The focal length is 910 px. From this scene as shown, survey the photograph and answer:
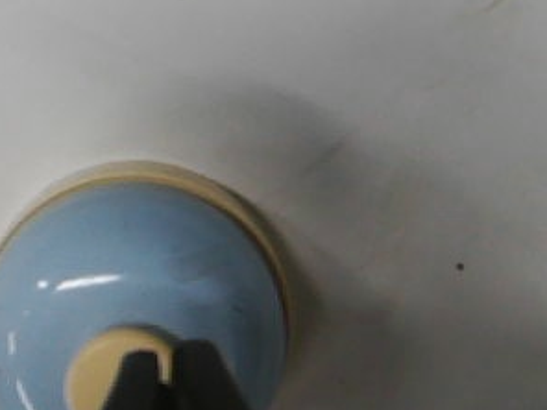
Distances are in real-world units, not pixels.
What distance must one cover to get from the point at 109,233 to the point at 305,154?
5.5 cm

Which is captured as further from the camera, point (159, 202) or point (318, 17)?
point (318, 17)

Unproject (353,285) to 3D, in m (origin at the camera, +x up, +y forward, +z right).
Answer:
(-0.017, 0.199, 0.017)

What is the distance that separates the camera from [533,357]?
8.08 inches

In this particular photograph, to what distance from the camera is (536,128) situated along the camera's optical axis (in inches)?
7.81

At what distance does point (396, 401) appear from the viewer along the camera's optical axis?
0.20m

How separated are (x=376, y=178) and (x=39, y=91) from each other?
73mm

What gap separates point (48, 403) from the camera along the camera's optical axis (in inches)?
6.20

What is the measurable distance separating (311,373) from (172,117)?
63mm

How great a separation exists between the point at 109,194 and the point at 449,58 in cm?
7.9

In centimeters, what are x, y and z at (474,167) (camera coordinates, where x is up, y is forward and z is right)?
(0.8, 19.8, 4.2)

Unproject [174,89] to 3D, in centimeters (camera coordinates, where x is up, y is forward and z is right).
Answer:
(2.4, 18.8, -2.1)

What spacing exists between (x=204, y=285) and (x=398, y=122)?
0.199 feet

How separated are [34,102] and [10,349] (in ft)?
0.18

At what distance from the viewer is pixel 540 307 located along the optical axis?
0.20 meters

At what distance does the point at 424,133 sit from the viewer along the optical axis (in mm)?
196

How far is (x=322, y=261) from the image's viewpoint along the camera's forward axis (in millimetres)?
197

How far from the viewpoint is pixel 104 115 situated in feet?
0.61

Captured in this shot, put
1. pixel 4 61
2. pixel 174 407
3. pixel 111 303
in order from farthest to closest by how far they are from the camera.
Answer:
pixel 4 61 > pixel 111 303 > pixel 174 407

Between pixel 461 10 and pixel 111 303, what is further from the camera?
pixel 461 10

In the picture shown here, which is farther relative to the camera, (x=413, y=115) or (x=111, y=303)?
(x=413, y=115)

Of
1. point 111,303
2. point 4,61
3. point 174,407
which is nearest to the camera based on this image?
point 174,407

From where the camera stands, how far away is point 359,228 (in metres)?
0.20
